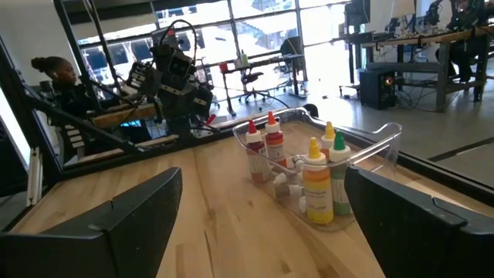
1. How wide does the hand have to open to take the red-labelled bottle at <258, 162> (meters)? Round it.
~0.04 m.
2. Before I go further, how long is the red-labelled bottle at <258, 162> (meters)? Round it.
~0.12 m.
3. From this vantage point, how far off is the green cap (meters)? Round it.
~0.33 m.
